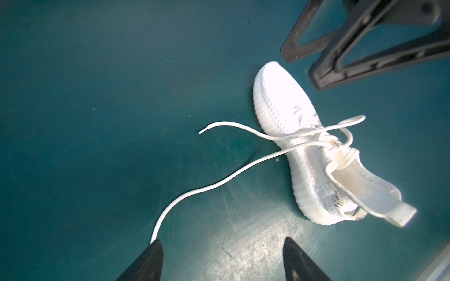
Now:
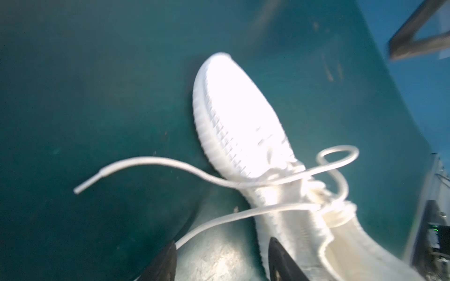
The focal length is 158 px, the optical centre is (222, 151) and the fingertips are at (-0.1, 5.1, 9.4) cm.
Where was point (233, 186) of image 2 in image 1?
[276, 139]
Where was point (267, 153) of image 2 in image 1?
[298, 118]
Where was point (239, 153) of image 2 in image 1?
[281, 119]
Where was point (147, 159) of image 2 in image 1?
[228, 123]
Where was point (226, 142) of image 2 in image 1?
[273, 113]
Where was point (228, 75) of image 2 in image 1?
[276, 74]
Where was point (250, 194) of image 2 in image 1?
[287, 144]
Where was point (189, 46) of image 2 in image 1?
[252, 58]
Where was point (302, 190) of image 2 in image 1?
[320, 138]
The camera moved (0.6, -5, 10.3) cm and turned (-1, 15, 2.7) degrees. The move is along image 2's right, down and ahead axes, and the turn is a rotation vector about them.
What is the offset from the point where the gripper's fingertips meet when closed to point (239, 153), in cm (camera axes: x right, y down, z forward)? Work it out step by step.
In image 1: (281, 119)
Lens distortion: small, but non-square pixels can throw off triangulation
Estimated depth ≈ 12.8 cm
Right of the camera = (x - centre x) × depth / focal length = (239 - 222) × 12.8 / 158 = 1.4 cm
Down from the camera = (y - centre y) × depth / focal length = (153 - 151) × 12.8 / 158 = 0.2 cm
From the fingertips = (right, down, depth) - fingertips = (1.4, 0.2, 12.8) - (-0.1, 5.1, 9.4) = (1.5, -4.9, 3.4) cm
Between the fingers? no
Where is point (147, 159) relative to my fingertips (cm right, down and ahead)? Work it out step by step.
In image 1: (228, 123)
Lens distortion: small
With the camera's turn undone = (228, 123) rotated by (1, -15, -2.7) degrees = (185, 120)
Parallax in y = 120 - 159 = -39 px
Pixels from centre = 120 - 151 = -31 px
Depth = (focal length × move down - pixels from centre × move ahead) / parallax = (158 × (-5) - (-31) × 10.3) / (-39) = (-790 - (-319.3)) / (-39) = -470.7 / (-39) = 12.1 cm
Right of the camera = (x - centre x) × depth / focal length = (147 - 222) × 12.1 / 158 = -5.7 cm
Down from the camera = (y - centre y) × depth / focal length = (159 - 151) × 12.1 / 158 = 0.6 cm
From the fingertips = (right, down, depth) - fingertips = (-5.7, 0.6, 12.1) - (-0.1, 5.1, 9.4) = (-5.6, -4.5, 2.7) cm
Between the fingers? no
